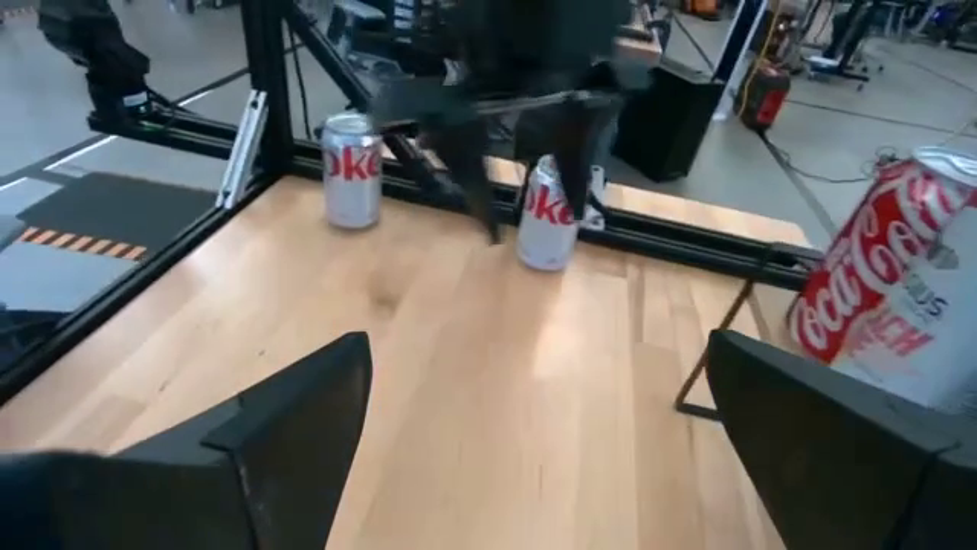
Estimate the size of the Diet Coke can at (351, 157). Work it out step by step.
Actual span ≈ 13.0 cm
Edge pixels: (351, 112), (351, 228)
Span in pixels = 228 − 112 = 116 px
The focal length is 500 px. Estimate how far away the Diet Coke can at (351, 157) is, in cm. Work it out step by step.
Depth = focal length × actual span / span in pixels = 500 × 13.0 / 116 = 56.0 cm
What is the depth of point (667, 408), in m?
0.444
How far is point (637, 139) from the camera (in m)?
2.882
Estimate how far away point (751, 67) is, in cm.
372.4
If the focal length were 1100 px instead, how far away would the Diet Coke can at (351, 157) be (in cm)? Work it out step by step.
Depth = focal length × actual span / span in pixels = 1100 × 13.0 / 116 = 123.3 cm
